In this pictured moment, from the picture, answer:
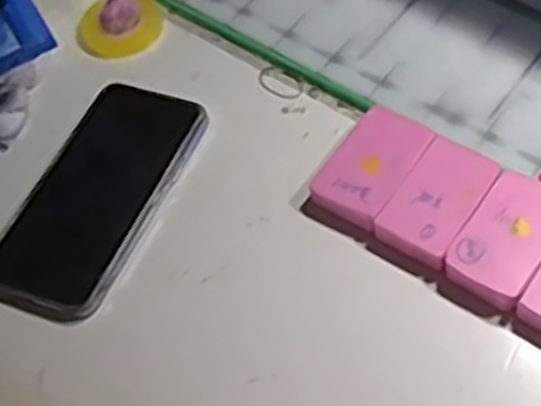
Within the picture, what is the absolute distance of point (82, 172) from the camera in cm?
50.7

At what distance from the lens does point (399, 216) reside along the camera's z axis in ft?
1.46

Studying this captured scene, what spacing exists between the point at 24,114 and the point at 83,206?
0.10m

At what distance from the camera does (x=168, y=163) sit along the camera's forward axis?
50.0cm

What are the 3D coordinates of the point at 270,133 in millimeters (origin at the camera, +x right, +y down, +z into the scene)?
(3, -42, 508)

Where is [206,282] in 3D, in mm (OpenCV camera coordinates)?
(-32, 44, 466)

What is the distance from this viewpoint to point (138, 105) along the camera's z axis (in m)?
0.52

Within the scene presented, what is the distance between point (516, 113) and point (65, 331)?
28.3 cm

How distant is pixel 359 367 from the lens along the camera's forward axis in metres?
0.43

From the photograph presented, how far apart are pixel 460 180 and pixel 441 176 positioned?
11 millimetres

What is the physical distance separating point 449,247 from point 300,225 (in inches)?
3.58

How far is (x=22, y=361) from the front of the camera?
0.46 m

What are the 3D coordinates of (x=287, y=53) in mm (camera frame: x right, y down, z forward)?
(13, -95, 537)

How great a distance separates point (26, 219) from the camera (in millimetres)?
499

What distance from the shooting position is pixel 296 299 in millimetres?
452

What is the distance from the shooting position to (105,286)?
46.8 cm
